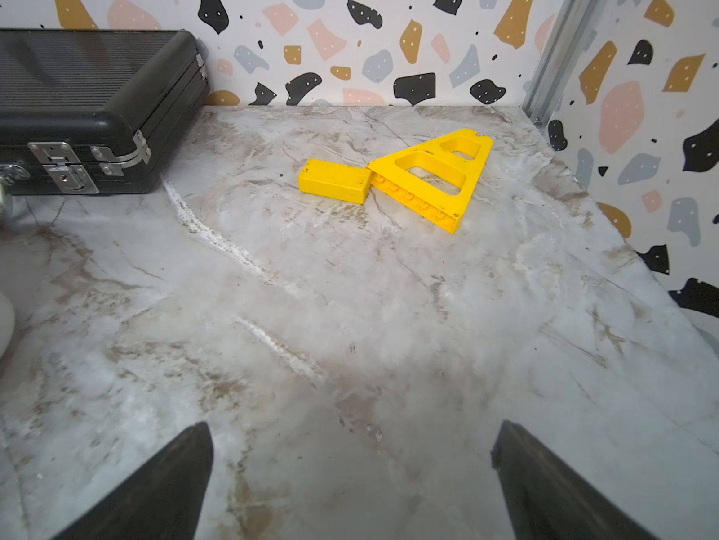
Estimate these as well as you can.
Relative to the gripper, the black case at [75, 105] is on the left.
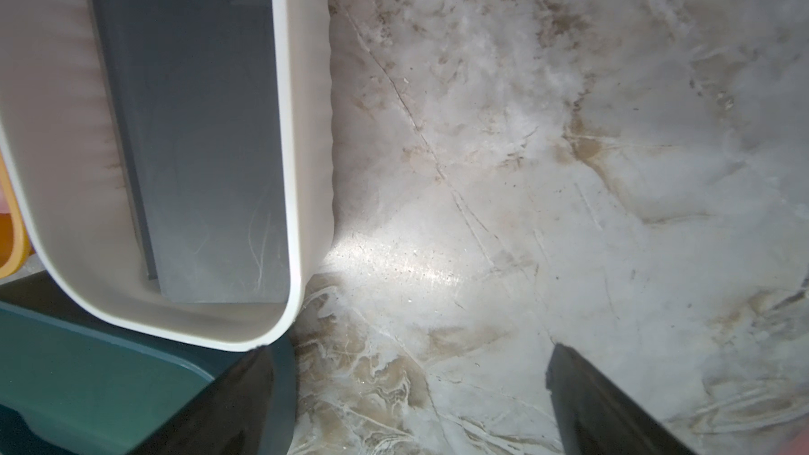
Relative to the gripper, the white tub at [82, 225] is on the left.
